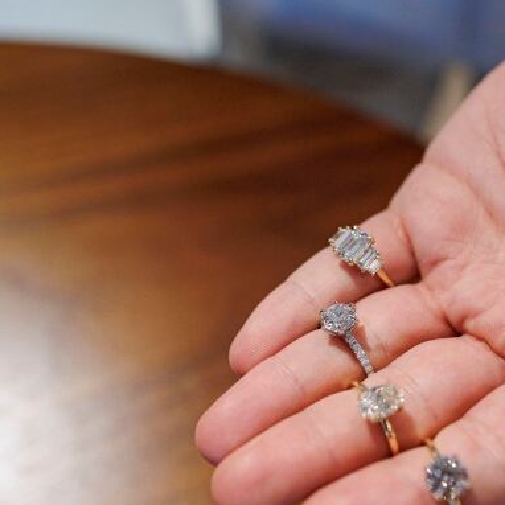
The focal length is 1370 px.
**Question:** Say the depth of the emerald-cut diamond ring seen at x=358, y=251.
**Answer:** Roughly 33.0 centimetres.

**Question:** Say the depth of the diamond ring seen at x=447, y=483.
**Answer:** Roughly 28.7 centimetres.

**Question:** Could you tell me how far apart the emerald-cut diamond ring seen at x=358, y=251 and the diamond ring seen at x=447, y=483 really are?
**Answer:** 6.7 centimetres or so.

